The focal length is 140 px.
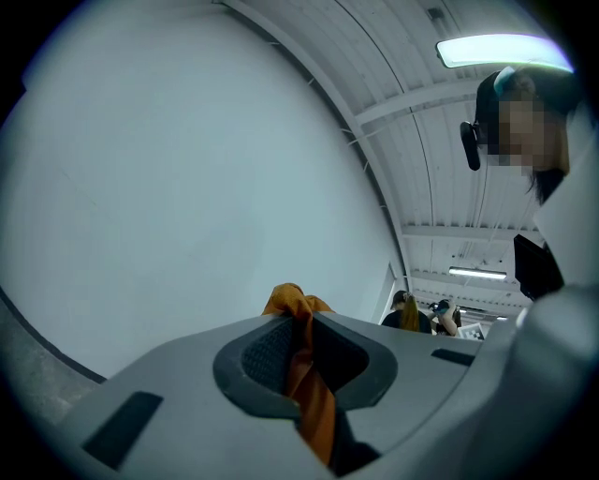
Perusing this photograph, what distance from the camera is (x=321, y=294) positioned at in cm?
111.3

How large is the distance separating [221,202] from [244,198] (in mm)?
126

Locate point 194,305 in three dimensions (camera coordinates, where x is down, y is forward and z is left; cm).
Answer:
(30.5, 55.3, 50.3)

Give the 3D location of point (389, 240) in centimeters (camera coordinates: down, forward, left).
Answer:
(-1.9, 218.5, -154.3)

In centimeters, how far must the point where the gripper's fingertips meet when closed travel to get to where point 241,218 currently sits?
69.0

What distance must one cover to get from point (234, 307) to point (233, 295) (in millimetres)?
65

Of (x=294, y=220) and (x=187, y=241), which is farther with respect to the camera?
(x=294, y=220)

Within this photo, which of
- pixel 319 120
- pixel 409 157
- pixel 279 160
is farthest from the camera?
pixel 409 157

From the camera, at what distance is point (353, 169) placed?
4.540 feet

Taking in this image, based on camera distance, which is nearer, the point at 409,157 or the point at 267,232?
the point at 267,232

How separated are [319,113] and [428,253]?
309.8 cm

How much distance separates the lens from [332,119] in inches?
46.04

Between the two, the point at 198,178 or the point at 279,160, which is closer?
the point at 198,178

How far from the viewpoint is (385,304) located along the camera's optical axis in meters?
2.745

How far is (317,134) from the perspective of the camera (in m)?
1.039

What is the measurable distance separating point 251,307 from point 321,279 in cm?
58.2

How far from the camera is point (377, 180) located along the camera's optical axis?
1528 millimetres

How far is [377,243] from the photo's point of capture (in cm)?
182.4

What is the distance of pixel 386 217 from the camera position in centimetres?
204.4

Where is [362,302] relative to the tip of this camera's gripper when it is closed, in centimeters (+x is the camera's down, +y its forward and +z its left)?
(71.7, 151.9, -79.2)

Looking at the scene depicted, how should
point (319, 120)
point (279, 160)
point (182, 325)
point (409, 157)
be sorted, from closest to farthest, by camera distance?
1. point (182, 325)
2. point (279, 160)
3. point (319, 120)
4. point (409, 157)

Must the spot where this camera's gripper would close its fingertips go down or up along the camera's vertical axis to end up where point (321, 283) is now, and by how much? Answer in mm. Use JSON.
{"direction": "down", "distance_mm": 285}

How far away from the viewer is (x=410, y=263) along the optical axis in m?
2.905

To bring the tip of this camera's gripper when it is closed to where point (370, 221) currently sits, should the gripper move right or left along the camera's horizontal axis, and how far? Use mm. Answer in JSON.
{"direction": "right", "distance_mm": 873}

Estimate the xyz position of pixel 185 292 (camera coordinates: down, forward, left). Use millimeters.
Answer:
(233, 531, 525)

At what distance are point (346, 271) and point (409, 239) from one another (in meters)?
1.923

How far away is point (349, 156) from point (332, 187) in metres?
0.549
